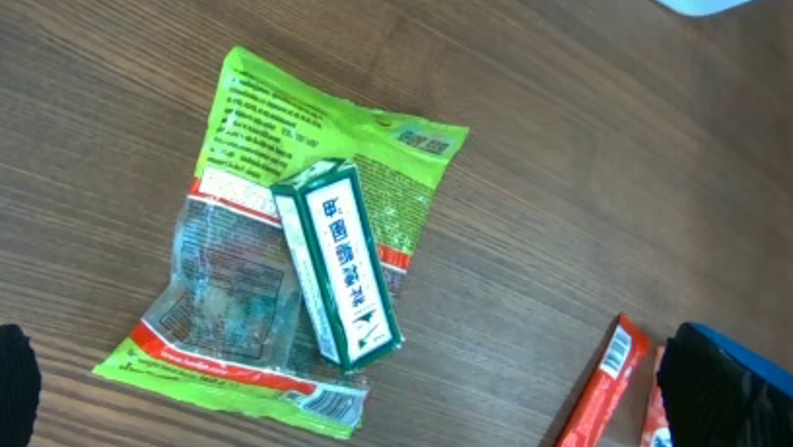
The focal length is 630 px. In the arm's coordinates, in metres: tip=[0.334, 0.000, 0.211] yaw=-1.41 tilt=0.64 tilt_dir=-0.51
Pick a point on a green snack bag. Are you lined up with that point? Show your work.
Green snack bag: at (220, 348)
Where the gripper would land if lowered vertically: (152, 219)
Gap right in the picture: about 0.025 m
Gap up in the picture: about -0.055 m
Picture right, in the arm's axes = (cos(yaw), sin(yaw)) = (cos(-1.41), sin(-1.41)) = (0.160, -0.987)
Picture up, in the arm's axes = (-sin(yaw), cos(yaw)) = (0.987, 0.160)
Move = gap right * picture right + gap up * picture up = 0.025 * (0.160, -0.987) + (-0.055) * (0.987, 0.160) = (-0.050, -0.033) m
New position = tip + move = (0.334, 0.000) + (-0.050, -0.033) = (0.284, -0.033) m
Distance to move = sqrt((-0.050)^2 + (-0.033)^2) = 0.060 m
Lined up (within 0.02 m)? 0.060 >= 0.02, so no
